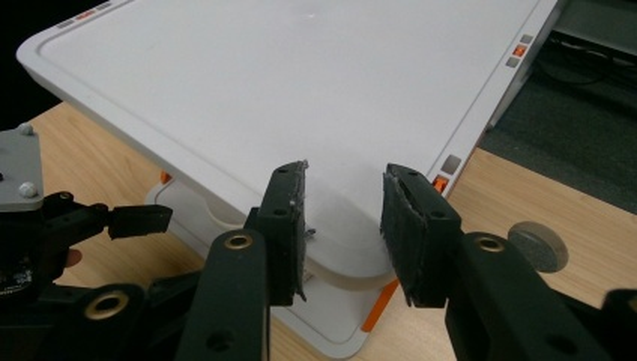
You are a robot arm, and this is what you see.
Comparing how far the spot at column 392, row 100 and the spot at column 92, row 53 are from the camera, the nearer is the spot at column 392, row 100.
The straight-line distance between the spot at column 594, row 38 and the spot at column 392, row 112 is 1453 mm.
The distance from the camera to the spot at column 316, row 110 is 151 mm.
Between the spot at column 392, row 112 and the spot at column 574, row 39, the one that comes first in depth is the spot at column 392, row 112.
